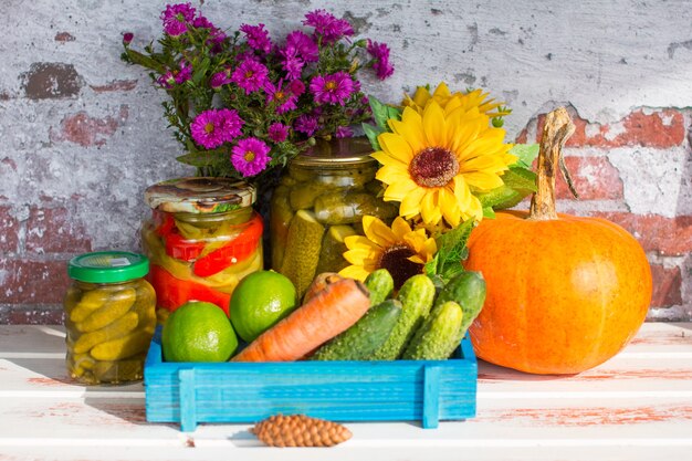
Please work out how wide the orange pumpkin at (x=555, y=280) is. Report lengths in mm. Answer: Around 136 millimetres, I'd say.
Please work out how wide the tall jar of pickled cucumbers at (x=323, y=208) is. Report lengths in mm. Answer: Around 91 millimetres, I'd say.
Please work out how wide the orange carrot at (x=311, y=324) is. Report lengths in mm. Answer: Around 29 millimetres, I'd say.
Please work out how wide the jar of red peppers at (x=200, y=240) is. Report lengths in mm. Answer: Around 95 millimetres, I'd say.
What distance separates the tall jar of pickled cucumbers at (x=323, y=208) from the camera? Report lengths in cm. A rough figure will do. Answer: It's roughly 102 centimetres from the lens.
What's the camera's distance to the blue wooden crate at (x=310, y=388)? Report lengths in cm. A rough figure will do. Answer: It's 91 centimetres away.
